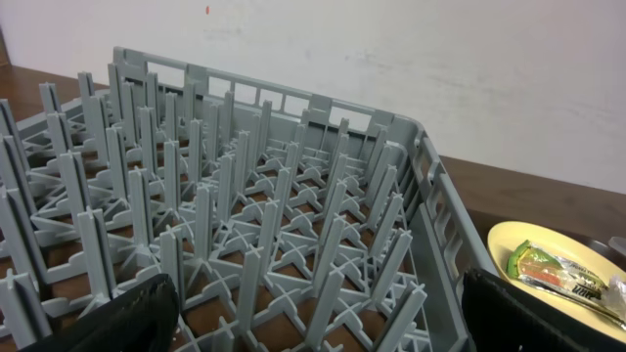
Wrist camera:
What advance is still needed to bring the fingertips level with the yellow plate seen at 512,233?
The yellow plate seen at 512,233 is 10.6 in ahead.
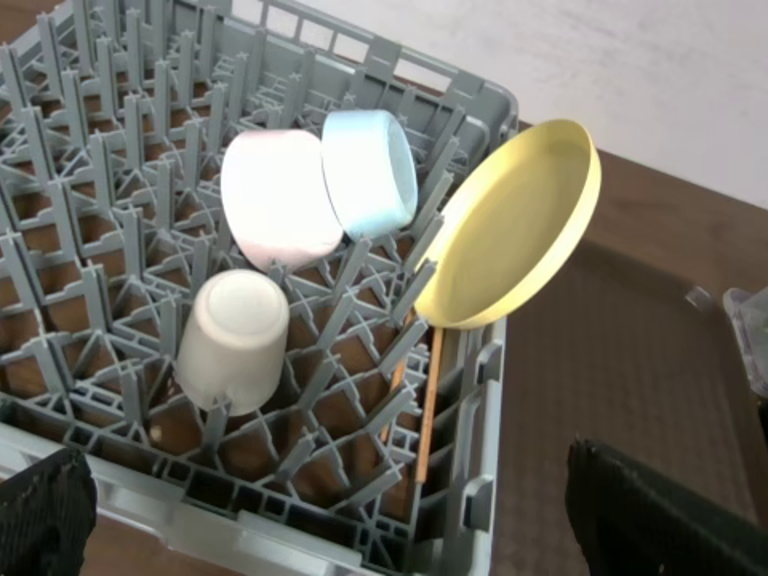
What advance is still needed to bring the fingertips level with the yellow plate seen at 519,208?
The yellow plate seen at 519,208 is 13.1 in ahead.
